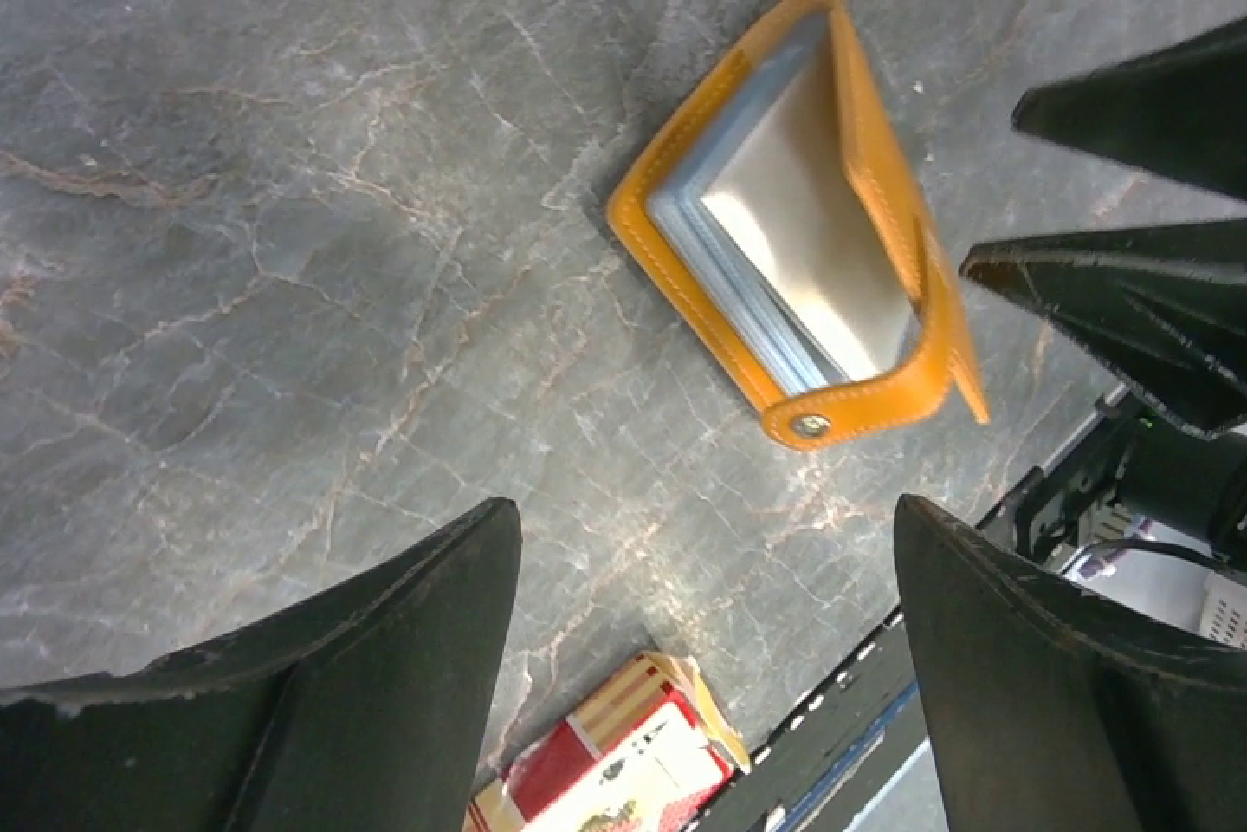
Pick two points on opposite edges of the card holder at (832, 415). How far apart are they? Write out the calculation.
Actual size ≈ 9.7 cm
Edges: (711, 74), (858, 435)
Size in the image = √((858 - 711)² + (435 - 74)²) = 390 px
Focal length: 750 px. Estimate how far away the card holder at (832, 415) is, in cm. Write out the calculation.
Distance from the camera = focal length × actual size / size in the image = 750 × 9.7 / 390 = 18.7 cm
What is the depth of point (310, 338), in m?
0.154
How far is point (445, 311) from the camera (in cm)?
16.9
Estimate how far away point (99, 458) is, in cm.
13.9
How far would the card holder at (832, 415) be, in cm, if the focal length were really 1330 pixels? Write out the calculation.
Distance from the camera = focal length × actual size / size in the image = 1330 × 9.7 / 390 = 33.1 cm
